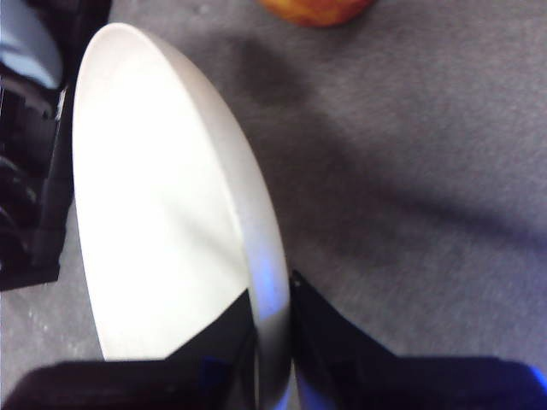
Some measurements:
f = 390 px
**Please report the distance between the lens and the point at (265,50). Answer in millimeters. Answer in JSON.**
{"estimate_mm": 217}

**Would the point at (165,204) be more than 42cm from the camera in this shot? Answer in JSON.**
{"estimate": false}

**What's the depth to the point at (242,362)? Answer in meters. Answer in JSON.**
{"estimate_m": 0.081}

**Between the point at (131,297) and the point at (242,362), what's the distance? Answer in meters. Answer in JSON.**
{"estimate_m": 0.172}

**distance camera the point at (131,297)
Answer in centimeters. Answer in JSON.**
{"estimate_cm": 23.1}

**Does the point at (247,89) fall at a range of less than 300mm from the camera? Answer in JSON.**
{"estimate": true}

